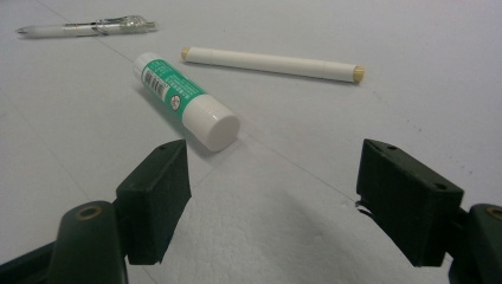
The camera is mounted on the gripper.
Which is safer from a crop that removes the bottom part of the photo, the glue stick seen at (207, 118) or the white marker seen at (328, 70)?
the white marker
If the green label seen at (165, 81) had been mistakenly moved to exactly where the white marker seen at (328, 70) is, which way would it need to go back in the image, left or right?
left
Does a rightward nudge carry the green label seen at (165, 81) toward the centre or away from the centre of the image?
toward the centre
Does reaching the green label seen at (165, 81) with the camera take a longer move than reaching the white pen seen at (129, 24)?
no
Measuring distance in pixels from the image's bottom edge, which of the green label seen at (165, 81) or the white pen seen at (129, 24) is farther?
the white pen
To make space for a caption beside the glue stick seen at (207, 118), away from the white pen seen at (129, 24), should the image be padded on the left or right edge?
right
